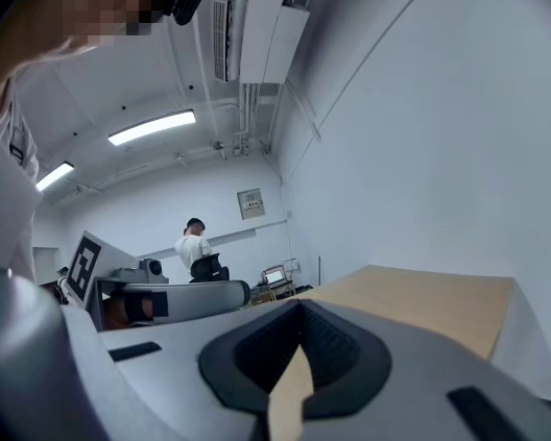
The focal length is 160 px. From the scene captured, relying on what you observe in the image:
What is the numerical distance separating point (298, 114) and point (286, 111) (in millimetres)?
392

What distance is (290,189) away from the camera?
8.455 feet

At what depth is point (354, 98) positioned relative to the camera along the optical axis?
0.84 meters

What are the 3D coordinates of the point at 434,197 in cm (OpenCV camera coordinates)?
(74.7, -11.9, 52.5)

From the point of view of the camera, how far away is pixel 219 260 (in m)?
2.86

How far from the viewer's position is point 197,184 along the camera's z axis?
2888mm

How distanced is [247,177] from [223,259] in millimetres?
1610

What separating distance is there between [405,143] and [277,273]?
2.52 meters

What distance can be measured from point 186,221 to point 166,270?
1026 millimetres

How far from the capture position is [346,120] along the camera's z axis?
3.224 ft

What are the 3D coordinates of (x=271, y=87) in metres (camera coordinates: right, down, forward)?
(-0.102, -1.853, 1.838)

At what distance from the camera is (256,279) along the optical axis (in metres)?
2.92

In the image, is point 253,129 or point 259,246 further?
point 259,246

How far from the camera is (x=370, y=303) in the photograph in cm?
58.3

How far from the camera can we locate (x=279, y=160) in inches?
111.15

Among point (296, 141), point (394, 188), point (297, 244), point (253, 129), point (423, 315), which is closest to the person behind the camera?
point (423, 315)

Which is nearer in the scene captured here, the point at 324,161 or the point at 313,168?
the point at 324,161

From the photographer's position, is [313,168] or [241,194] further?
[241,194]

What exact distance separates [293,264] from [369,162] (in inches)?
96.59

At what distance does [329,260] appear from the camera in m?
1.81

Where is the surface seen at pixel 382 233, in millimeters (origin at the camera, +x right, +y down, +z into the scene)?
(728, 83, 926)

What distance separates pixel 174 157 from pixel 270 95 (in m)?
1.92

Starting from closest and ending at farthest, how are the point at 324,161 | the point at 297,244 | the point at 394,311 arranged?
the point at 394,311, the point at 324,161, the point at 297,244
